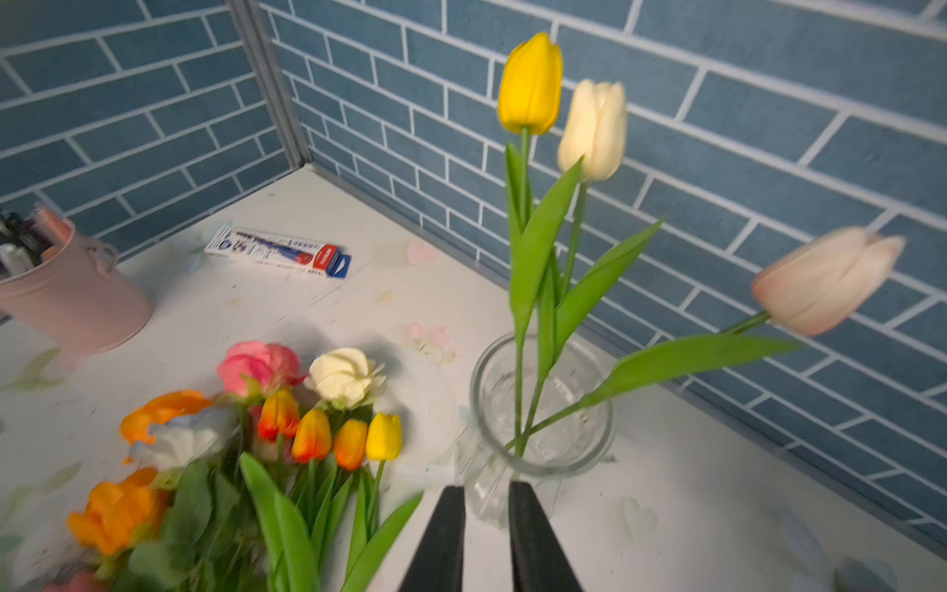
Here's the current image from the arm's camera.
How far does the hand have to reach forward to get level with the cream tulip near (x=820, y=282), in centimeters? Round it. 6
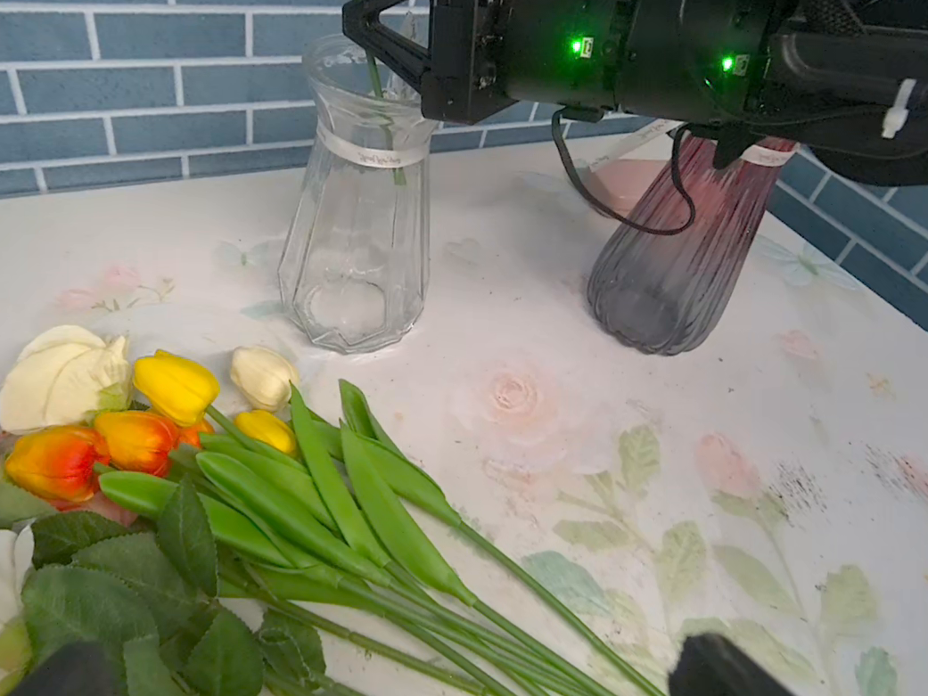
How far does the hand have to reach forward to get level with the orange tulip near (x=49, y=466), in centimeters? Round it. 15
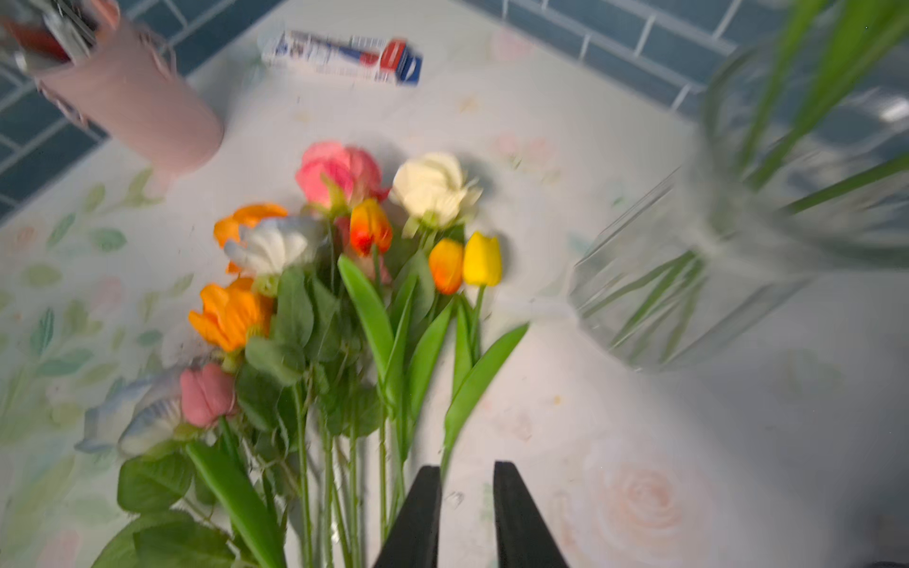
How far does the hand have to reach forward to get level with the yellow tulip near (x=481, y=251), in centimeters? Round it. 18
